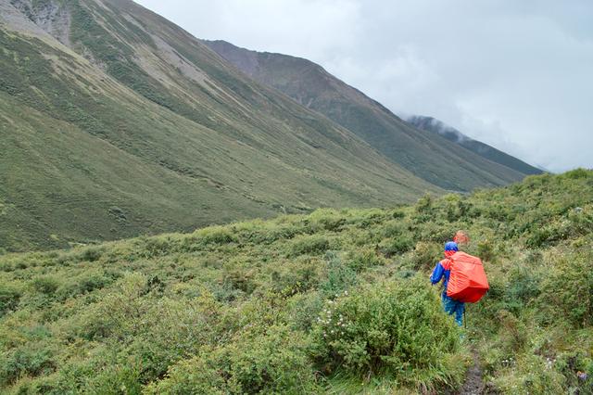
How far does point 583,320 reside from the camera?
5879mm

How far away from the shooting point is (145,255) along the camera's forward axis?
30.3m

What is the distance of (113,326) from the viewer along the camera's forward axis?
9227mm

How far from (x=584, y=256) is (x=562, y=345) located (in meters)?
2.01

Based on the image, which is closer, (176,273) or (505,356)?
(505,356)

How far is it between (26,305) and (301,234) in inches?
602

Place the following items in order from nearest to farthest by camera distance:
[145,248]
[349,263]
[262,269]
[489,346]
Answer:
[489,346]
[349,263]
[262,269]
[145,248]

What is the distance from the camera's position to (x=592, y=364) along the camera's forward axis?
13.8 feet

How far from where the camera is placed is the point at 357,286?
289 inches

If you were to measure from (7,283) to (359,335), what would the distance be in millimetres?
24498

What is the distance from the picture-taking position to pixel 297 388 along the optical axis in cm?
480

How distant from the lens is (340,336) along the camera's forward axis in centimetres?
541

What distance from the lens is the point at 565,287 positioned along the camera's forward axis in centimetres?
641

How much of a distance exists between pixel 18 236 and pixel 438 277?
196ft

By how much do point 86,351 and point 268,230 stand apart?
861 inches

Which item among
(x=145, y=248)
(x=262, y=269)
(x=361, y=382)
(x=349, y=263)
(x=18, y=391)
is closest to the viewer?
(x=361, y=382)

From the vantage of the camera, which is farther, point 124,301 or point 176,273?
point 176,273

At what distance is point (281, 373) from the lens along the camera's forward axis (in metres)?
4.77

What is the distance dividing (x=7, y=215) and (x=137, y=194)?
24.3 metres

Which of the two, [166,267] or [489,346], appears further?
[166,267]

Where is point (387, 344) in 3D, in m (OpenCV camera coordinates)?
(1.09, 1.75, 5.18)

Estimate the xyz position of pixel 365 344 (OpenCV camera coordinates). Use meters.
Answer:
(0.81, 1.72, 5.07)

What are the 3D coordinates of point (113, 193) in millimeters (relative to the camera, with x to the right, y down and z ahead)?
(-31847, -726, 75375)
